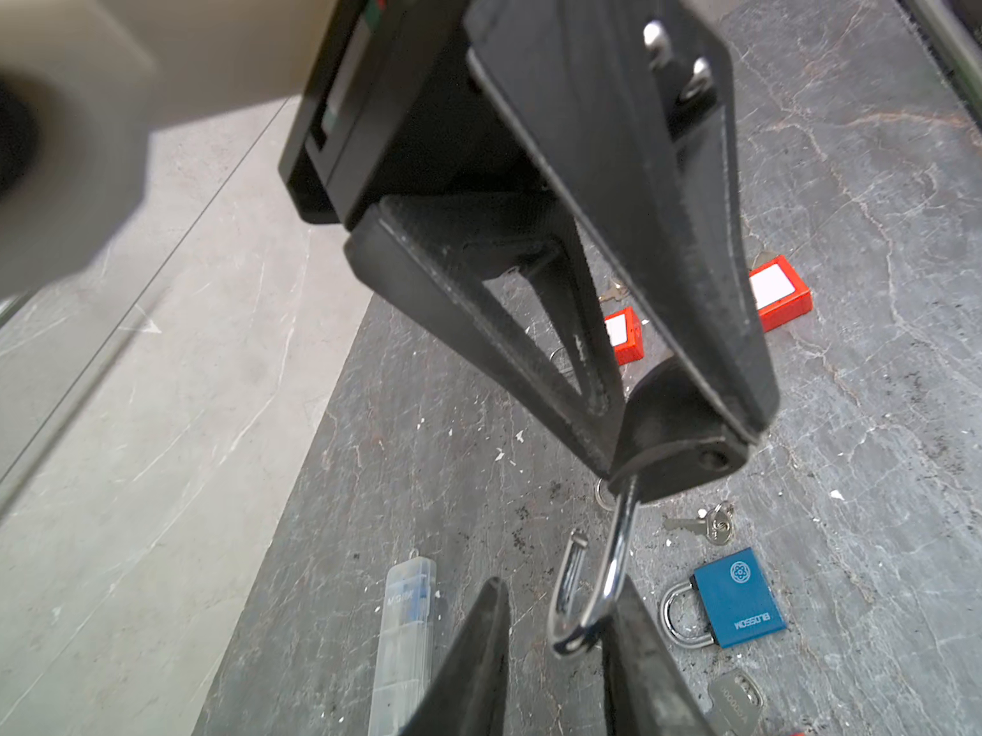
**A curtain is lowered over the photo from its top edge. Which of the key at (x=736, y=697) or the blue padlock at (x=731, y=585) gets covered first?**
the blue padlock

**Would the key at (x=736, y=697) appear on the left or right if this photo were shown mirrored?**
left

